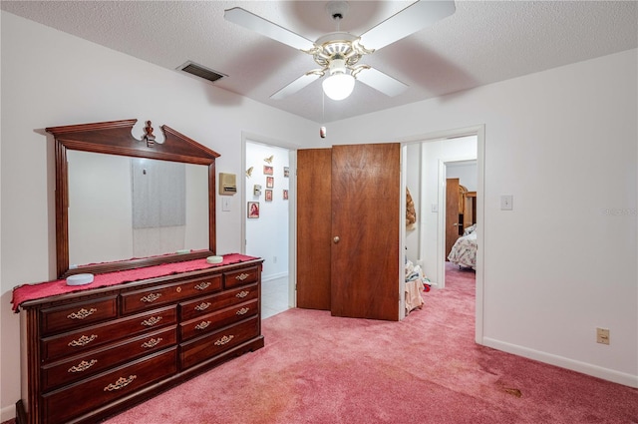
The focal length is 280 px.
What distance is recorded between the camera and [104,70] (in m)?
2.08

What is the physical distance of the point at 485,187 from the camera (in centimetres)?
270

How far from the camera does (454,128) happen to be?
288 cm

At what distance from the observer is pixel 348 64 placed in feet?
5.49

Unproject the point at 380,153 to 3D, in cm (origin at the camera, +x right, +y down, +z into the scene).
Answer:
(70, -67, 326)

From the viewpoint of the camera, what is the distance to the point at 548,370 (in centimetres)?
227

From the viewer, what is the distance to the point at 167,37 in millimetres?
1943

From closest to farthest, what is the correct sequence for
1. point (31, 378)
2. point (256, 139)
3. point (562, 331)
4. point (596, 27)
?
point (31, 378)
point (596, 27)
point (562, 331)
point (256, 139)

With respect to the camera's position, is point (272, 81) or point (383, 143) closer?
point (272, 81)

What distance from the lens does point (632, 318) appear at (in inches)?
81.9

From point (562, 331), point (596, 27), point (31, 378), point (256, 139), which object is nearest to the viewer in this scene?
point (31, 378)

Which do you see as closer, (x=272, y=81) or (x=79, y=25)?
(x=79, y=25)

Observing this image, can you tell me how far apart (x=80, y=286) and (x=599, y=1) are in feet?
11.1

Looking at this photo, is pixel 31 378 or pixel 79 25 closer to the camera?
pixel 31 378

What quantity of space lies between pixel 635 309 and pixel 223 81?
3753 mm

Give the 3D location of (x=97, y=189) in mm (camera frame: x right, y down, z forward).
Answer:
(-1585, -164, 2033)

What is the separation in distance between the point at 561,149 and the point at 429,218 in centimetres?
251

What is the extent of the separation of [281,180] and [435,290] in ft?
10.5

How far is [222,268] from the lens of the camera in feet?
7.63

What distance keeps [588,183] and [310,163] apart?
2.65m

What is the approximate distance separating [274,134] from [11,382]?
2877mm

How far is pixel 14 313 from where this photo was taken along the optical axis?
172cm

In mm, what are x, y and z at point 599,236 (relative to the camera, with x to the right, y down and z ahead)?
(2162, 192, 2191)
